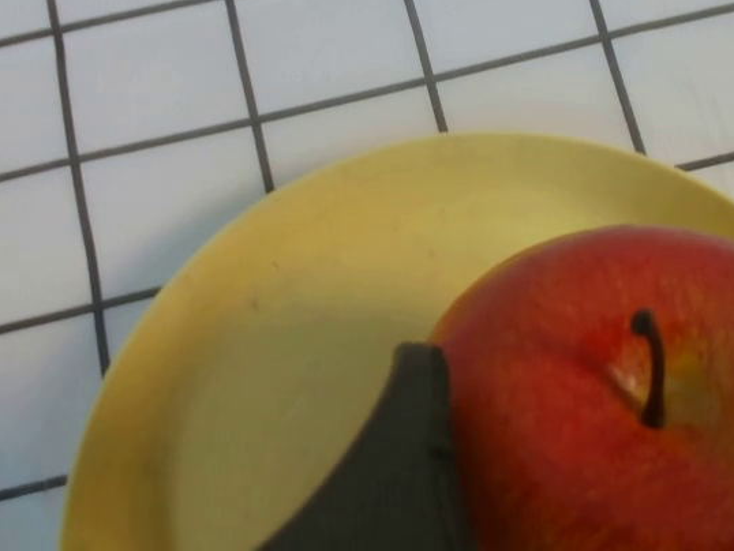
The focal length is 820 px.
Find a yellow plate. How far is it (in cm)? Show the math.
Position in the image: (248, 374)
Endpoints: (79, 456), (681, 173)
Apparent size = sqrt((681 - 79)^2 + (456 - 173)^2) = 665 px
Physical size: about 15.7 cm
Depth = focal length * physical size / apparent size = 820 * 15.7 / 665 = 19.4 cm
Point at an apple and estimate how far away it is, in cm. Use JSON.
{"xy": [637, 367], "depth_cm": 10.3}
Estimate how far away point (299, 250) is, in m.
0.213
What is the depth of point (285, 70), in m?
0.238
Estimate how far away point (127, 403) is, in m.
0.196
